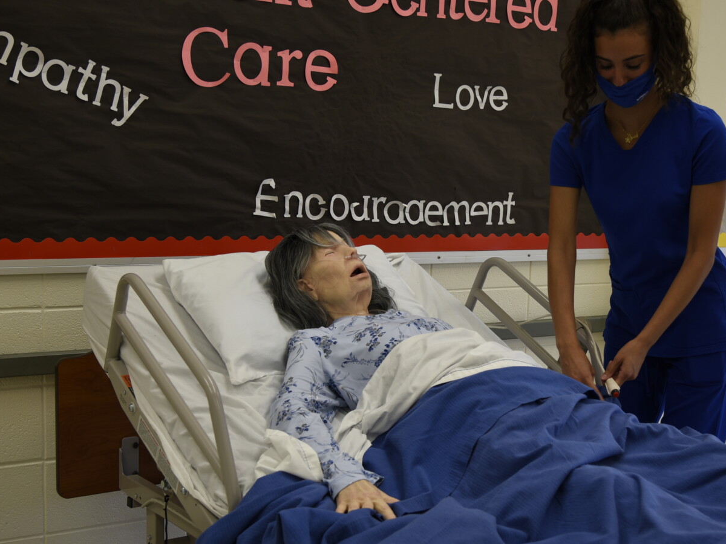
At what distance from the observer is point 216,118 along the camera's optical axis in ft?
7.50

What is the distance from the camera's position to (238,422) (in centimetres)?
164

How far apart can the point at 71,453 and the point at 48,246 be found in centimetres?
59

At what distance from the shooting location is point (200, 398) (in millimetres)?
1728

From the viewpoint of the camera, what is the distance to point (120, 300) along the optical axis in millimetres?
1708

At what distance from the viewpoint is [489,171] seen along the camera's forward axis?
8.82 ft

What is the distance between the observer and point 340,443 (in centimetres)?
155

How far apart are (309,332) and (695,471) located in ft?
3.03

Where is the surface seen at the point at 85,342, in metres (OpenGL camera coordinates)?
(-0.84, -0.21, -2.25)

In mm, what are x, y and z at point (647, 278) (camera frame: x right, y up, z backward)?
(731, -16, -1879)

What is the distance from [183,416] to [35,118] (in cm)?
109

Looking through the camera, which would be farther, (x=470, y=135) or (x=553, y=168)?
(x=470, y=135)

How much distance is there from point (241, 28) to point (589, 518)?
177cm

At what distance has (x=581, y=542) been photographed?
106 centimetres

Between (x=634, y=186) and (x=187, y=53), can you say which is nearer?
(x=634, y=186)

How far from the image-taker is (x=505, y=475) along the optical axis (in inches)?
51.2

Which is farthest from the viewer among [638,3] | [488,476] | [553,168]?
[553,168]

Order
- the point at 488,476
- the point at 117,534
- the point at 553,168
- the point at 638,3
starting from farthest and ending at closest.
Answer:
the point at 117,534 > the point at 553,168 > the point at 638,3 > the point at 488,476

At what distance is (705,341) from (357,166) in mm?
1220

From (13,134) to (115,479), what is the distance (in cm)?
102

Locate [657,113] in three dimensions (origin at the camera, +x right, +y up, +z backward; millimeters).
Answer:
(724, 389, -1795)

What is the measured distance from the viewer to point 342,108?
243cm
